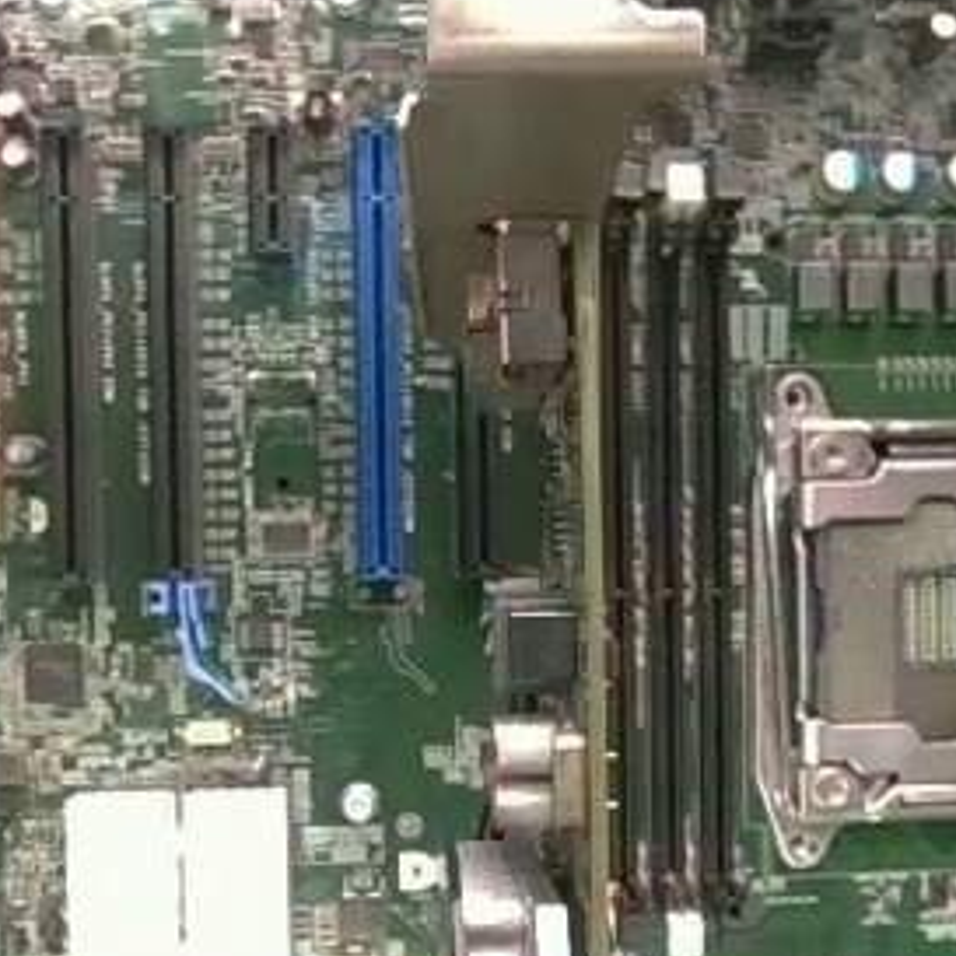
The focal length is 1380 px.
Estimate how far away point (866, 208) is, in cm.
28.7
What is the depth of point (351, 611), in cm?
28.4
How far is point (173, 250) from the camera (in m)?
0.273
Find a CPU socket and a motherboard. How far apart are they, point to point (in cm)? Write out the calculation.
CPU socket: pixel (926, 555), depth ≈ 28.8 cm
Motherboard: pixel (232, 555), depth ≈ 28.2 cm
Offset across the image ≈ 14.4 cm
Depth offset = 28.8 - 28.2 = 0.6 cm
Distance = √(offset across the image² + depth offset²) = √(14.4² + 0.6²) = 14.4 cm
